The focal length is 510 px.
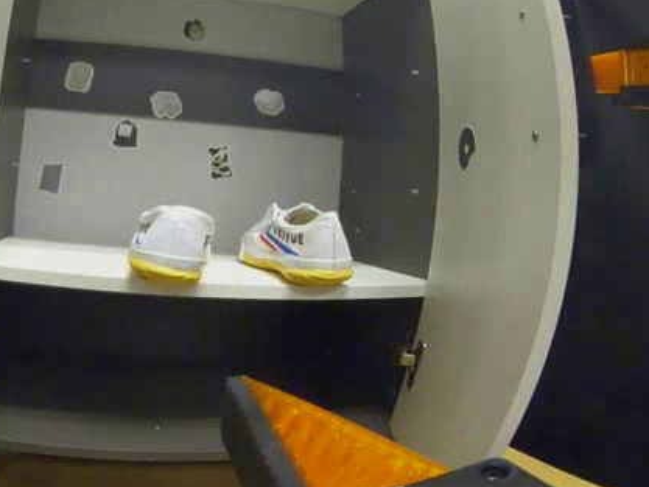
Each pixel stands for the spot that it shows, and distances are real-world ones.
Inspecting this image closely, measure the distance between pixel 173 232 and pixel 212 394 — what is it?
1.219 ft

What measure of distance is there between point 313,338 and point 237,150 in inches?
15.52

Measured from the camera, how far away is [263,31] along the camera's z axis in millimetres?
714

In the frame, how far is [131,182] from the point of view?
67.1cm

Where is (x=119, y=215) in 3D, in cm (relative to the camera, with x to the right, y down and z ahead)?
(-29.4, -4.3, 67.2)

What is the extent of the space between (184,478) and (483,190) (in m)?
0.520

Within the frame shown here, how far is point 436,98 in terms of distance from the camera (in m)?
0.552

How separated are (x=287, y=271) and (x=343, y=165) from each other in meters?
0.337

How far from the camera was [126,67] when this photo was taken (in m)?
0.635

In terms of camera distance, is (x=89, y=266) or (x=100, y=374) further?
(x=100, y=374)

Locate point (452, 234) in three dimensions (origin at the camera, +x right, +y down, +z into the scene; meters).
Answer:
(0.140, -0.006, 0.530)

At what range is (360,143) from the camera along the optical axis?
2.411 ft

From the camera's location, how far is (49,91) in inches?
23.32

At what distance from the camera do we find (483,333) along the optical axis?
472mm

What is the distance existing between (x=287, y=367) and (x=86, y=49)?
65.4cm

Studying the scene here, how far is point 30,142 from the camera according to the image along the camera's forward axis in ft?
1.953

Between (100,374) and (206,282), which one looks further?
(100,374)

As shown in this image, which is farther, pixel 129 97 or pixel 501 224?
pixel 129 97

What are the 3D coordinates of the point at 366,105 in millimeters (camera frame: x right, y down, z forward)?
(71, -220, 709)

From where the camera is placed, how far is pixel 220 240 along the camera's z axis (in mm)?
746

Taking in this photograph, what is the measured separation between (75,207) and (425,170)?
48.1 cm
